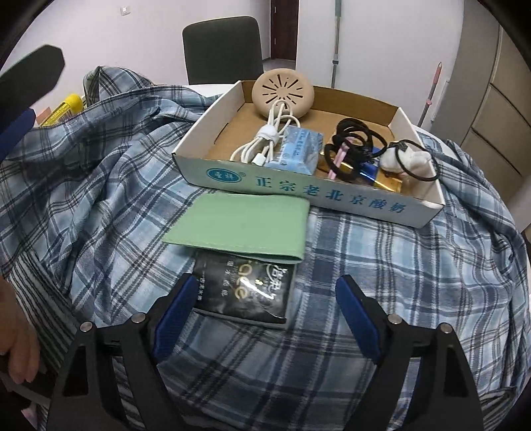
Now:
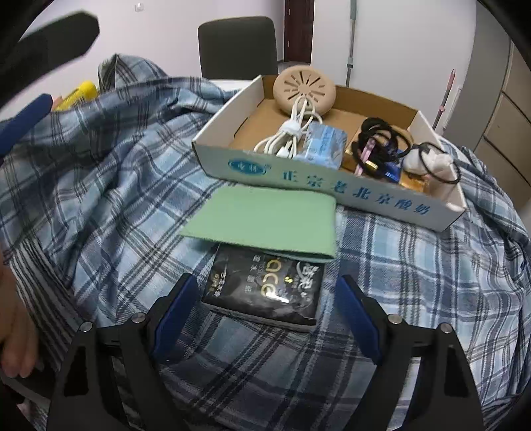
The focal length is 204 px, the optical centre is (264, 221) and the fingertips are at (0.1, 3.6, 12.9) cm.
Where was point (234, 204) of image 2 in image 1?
[213, 210]
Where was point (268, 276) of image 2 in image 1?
[241, 280]
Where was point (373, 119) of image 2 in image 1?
[348, 121]
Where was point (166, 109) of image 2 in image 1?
[148, 119]
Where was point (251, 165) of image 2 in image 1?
[227, 173]
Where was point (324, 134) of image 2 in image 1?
[298, 138]
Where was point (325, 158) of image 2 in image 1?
[298, 163]
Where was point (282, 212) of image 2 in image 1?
[255, 218]
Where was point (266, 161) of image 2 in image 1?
[240, 170]
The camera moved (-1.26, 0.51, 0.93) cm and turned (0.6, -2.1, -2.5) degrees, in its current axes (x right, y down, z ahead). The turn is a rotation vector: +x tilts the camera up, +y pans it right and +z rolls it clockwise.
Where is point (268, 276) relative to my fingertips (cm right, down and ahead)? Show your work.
In image 1: (241, 280)
Lens distortion: small
Without the rotation = (241, 280) rotated by (-0.6, 2.1, 2.5) degrees = (246, 281)
Disparity in x = 246 − 268 = -22 px
Pixels from centre = 246 − 264 = -18 px
Depth = (focal length × move right − pixels from centre × move ahead) / disparity = (204 × (-1.26) − (-18) × 0.93) / (-22) = (-257.04 − (-16.74)) / (-22) = -240.3 / (-22) = 10.9 cm
Right of the camera = (x − centre x) × depth / focal length = (268 − 264) × 10.9 / 204 = 0.2 cm
Down from the camera = (y − centre y) × depth / focal length = (276 − 221) × 10.9 / 204 = 2.9 cm
From the fingertips = (right, down, depth) − fingertips = (0.2, 2.9, 10.9) − (0.1, 3.6, 12.9) = (0.1, -0.7, -2.0) cm
If I closed now, would that point be between the fingertips? maybe
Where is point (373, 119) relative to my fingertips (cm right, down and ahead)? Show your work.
In image 1: (348, 121)
Lens distortion: too large to triangulate
Depth by eye ≈ 15.8 cm
Right of the camera ≈ 10.5 cm
Down from the camera ≈ -9.8 cm
From the fingertips = (right, down, depth) − fingertips = (10.5, -9.8, 15.8) − (0.1, 3.6, 12.9) = (10.4, -13.4, 2.9) cm
If I closed now, would that point be between the fingertips? no
